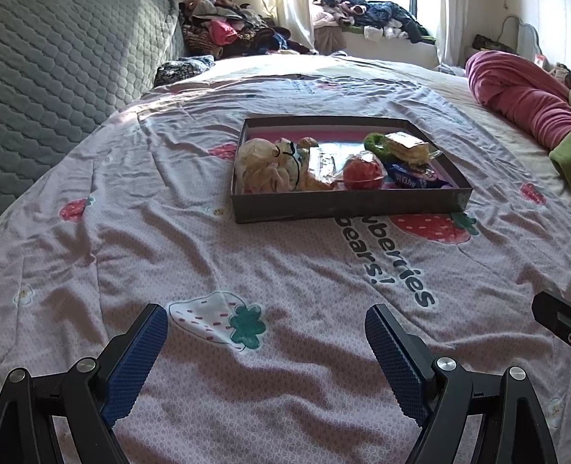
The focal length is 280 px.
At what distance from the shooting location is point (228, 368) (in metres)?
0.17

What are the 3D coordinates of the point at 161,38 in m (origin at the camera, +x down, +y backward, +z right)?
(-0.961, -1.016, -0.595)

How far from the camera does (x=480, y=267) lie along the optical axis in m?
0.23

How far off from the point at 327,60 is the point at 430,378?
1.54 metres

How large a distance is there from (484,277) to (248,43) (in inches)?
74.47

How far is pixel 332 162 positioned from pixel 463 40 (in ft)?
10.73

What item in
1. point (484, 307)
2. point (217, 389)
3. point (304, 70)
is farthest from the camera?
point (304, 70)

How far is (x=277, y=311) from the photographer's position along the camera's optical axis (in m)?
0.21

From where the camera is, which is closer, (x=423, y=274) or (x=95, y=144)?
(x=423, y=274)

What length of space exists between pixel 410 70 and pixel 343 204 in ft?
4.52

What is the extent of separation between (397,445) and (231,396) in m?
0.11

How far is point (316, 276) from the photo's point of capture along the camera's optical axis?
0.24 m

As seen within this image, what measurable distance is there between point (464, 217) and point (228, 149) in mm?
371

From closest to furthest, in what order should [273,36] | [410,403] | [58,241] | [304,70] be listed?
1. [410,403]
2. [58,241]
3. [304,70]
4. [273,36]

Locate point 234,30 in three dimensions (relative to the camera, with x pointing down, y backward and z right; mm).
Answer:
(-1362, -1475, -321)

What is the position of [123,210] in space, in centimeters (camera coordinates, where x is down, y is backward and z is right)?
(-2.8, -31.3, -20.8)

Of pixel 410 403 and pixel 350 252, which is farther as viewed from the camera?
pixel 350 252

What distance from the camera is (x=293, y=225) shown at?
11.83 inches

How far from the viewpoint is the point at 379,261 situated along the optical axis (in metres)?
0.26

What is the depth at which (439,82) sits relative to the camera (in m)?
1.00

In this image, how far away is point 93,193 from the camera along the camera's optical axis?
33.0cm

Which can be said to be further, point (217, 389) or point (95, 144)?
point (95, 144)

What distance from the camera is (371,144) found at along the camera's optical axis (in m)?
0.39
